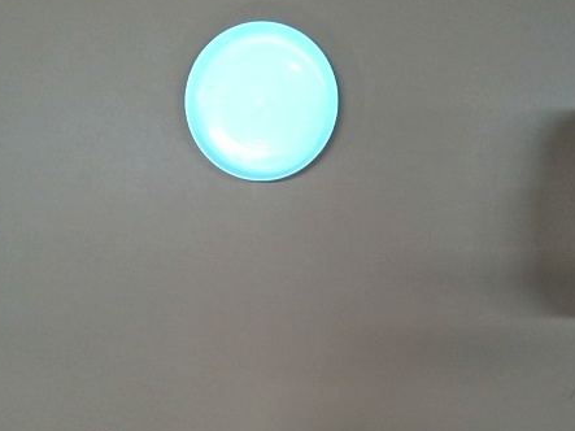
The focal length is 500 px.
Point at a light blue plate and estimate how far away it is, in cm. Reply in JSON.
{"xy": [261, 90], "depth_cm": 61.2}
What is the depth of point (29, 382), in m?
0.698
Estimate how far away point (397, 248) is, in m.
0.642
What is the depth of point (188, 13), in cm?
60.9
